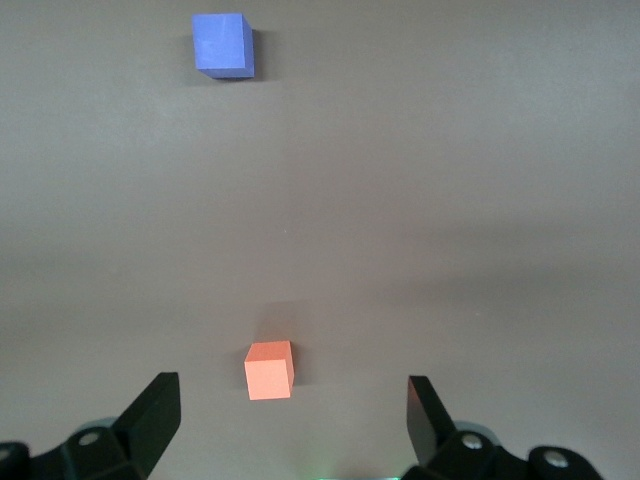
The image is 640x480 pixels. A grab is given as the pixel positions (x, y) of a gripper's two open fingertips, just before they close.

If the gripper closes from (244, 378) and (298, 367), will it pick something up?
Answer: Yes

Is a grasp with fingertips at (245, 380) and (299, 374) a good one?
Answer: Yes

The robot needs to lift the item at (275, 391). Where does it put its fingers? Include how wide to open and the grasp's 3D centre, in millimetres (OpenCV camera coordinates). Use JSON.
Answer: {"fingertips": [[243, 369], [298, 369]], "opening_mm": 85, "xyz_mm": [-79, 197, 594]}

